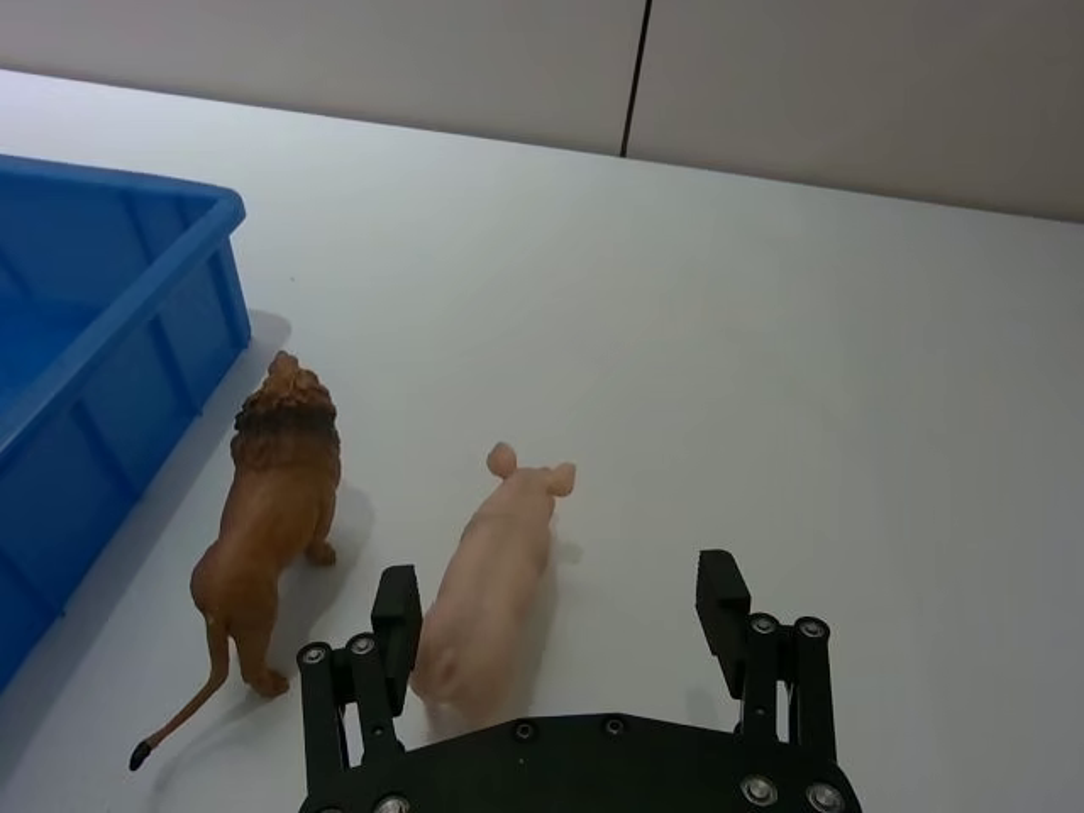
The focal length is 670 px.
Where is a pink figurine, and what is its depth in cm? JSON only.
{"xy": [471, 627], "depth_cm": 18.9}
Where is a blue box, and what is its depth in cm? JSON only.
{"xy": [122, 305], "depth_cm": 22.7}
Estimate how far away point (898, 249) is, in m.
0.43
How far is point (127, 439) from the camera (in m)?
0.24
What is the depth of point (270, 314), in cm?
34.2
